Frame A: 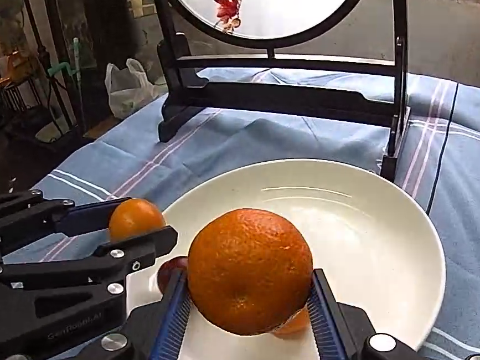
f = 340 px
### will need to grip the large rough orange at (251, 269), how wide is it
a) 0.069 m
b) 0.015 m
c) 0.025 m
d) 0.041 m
d

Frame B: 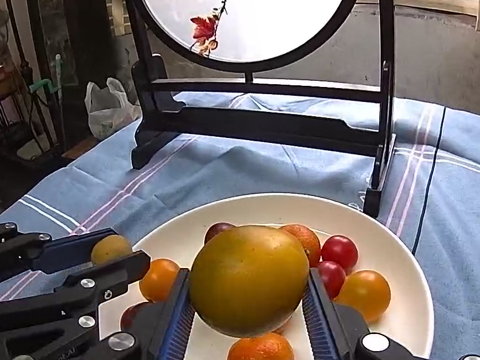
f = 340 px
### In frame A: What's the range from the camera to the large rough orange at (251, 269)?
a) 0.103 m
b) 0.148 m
a

